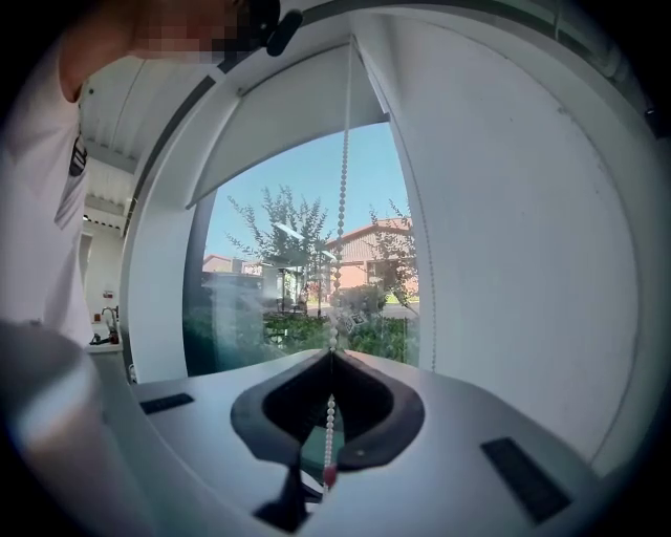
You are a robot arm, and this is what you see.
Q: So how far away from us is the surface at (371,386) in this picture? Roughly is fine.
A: 7cm.
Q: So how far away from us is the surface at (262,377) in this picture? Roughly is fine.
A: 7cm.
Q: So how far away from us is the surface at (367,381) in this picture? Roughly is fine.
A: 7cm.
